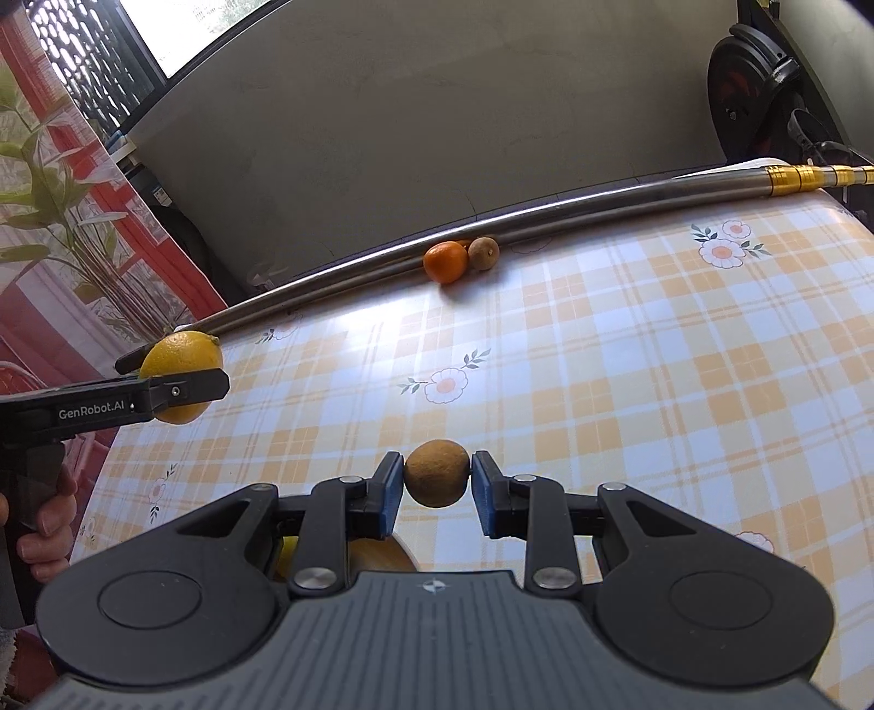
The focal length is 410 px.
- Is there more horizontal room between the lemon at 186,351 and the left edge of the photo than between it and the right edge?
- no
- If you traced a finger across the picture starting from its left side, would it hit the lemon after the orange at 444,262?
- no
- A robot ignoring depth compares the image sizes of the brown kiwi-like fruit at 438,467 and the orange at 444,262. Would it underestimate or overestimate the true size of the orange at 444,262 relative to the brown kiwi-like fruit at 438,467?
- underestimate
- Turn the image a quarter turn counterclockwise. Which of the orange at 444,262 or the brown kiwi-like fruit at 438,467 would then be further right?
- the brown kiwi-like fruit
